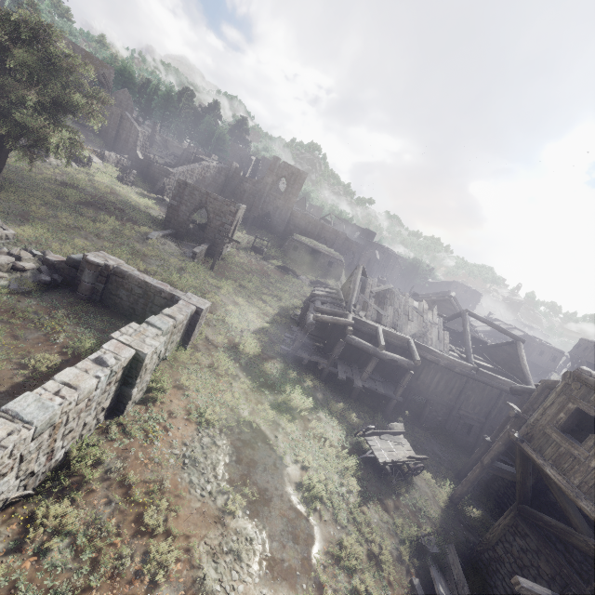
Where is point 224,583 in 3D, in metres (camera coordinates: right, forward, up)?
(-1.79, 7.32, -7.03)

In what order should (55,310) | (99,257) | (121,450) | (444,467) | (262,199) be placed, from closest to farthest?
(121,450) → (55,310) → (99,257) → (444,467) → (262,199)

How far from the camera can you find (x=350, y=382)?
1967 centimetres

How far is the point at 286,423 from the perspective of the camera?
1346 centimetres

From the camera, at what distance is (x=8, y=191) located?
62.0ft

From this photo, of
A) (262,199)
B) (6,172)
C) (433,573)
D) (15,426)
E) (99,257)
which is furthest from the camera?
(262,199)

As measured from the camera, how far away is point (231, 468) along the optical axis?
10.2 metres

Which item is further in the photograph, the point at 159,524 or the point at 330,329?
the point at 330,329

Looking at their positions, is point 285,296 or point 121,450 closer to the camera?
point 121,450

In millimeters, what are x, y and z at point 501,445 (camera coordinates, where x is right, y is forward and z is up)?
(8890, 12961, -6460)

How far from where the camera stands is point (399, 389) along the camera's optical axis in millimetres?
18359

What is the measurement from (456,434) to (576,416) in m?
13.2

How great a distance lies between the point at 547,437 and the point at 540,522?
10.0ft

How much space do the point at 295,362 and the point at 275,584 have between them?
11278mm

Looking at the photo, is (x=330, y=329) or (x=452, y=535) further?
(x=330, y=329)

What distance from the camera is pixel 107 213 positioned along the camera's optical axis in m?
23.4

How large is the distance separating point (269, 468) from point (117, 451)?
5133 mm

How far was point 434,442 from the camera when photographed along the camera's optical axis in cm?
1948

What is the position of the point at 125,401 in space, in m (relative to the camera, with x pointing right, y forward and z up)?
(-5.53, 9.59, -3.34)

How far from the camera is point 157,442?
31.6 feet

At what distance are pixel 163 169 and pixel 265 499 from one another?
1622 inches

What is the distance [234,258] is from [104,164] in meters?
20.2

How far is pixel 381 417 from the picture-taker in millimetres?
18750
